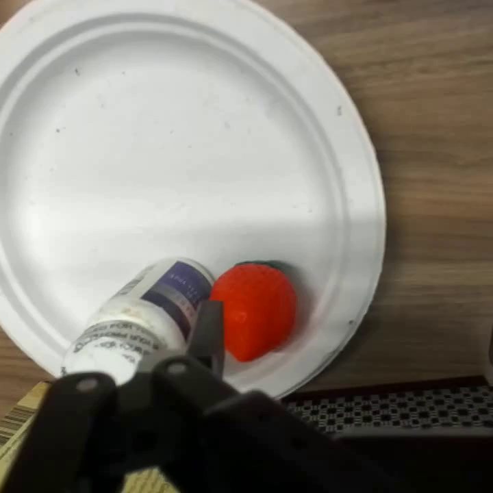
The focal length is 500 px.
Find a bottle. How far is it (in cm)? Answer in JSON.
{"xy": [133, 322], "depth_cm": 19.3}
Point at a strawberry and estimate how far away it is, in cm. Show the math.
Location: (257, 311)
Endpoints: (245, 264), (270, 352)
Size in the image = √((270 − 245)² + (352 − 264)²) = 91 px
Real size ≈ 4.1 cm
Depth = focal length × real size ÷ size in the image = 500 × 4.1 ÷ 91 = 22.5 cm
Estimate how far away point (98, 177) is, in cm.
25.6
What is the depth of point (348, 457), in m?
0.079
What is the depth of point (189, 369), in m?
0.115
